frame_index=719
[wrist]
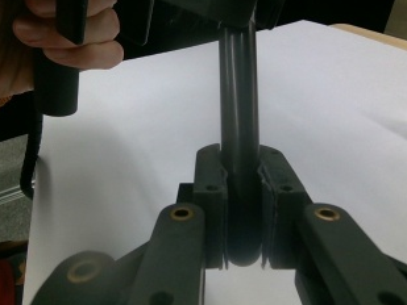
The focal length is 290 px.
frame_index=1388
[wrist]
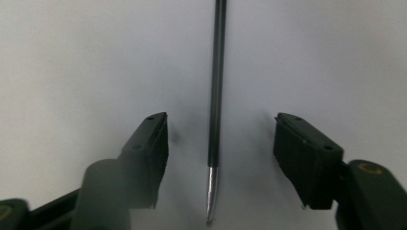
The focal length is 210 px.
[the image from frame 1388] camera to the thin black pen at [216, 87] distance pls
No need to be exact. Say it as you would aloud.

eleven centimetres

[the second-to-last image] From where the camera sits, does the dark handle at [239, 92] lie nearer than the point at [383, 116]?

yes

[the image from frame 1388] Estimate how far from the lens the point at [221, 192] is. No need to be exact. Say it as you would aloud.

twelve centimetres

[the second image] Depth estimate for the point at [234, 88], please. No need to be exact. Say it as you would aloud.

eleven centimetres

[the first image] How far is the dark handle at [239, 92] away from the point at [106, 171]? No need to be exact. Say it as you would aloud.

twenty-one centimetres

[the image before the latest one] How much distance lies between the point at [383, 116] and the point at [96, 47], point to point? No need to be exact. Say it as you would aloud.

twenty-seven centimetres

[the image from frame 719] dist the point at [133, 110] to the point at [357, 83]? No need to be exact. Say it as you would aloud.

twenty-seven centimetres

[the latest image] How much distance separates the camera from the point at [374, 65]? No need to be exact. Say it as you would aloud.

eleven centimetres

